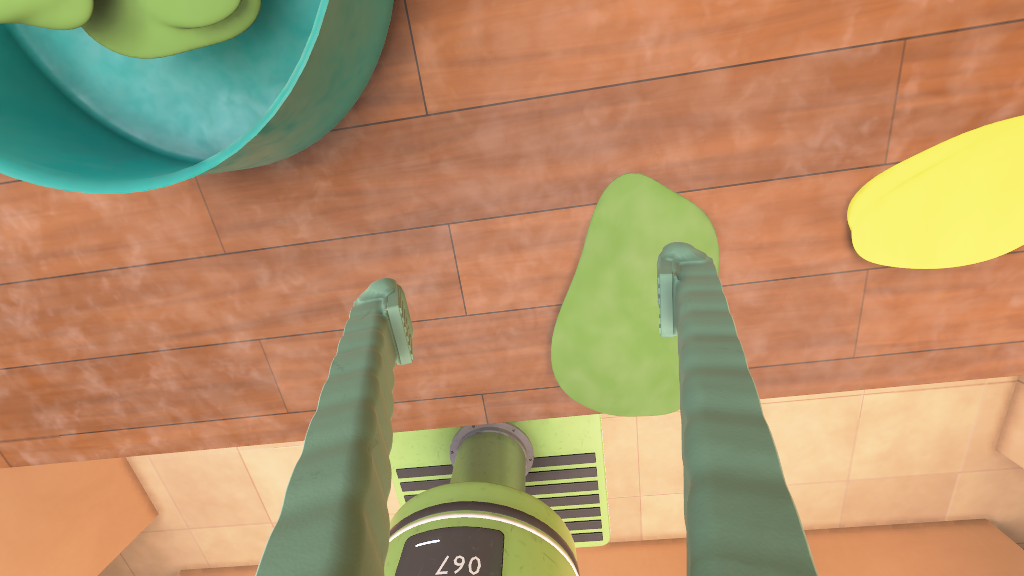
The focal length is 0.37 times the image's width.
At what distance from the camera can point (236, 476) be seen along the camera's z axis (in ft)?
5.55

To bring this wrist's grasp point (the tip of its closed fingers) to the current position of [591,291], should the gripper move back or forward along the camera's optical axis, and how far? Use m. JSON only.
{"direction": "forward", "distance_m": 0.340}

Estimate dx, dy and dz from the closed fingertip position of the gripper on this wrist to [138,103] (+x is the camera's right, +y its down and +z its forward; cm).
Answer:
(-48.9, -24.0, 28.2)

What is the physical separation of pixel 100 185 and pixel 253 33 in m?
0.24

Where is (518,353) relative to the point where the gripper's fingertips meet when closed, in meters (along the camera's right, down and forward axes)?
(0.000, 0.098, 0.389)

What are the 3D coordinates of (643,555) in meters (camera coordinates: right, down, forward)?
(0.543, 1.105, 1.661)

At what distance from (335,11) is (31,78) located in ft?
1.46

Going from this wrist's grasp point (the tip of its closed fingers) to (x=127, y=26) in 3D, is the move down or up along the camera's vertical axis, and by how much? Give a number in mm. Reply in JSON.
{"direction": "up", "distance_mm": 263}

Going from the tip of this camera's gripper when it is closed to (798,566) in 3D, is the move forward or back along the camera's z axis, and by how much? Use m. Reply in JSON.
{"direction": "back", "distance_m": 0.173}

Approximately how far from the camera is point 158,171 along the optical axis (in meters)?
0.46

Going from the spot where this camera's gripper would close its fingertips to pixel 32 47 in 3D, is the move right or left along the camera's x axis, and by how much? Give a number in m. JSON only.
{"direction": "left", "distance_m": 0.601}

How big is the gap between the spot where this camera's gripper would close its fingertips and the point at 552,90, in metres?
0.36

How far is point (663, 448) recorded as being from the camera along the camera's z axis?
5.095 ft

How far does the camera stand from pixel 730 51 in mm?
474

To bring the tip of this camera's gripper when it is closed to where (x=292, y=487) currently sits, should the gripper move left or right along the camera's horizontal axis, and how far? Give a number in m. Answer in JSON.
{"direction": "left", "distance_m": 0.060}

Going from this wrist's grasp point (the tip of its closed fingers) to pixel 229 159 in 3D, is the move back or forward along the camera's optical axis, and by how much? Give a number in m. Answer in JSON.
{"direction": "forward", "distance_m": 0.161}

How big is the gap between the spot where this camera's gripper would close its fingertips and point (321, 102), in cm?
34.3

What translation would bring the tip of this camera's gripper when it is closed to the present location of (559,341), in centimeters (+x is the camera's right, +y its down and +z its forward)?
(6.1, 7.7, 36.8)

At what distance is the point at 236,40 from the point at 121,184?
230mm

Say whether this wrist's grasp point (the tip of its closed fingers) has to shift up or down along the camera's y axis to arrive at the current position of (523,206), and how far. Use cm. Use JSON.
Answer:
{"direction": "up", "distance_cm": 11.4}
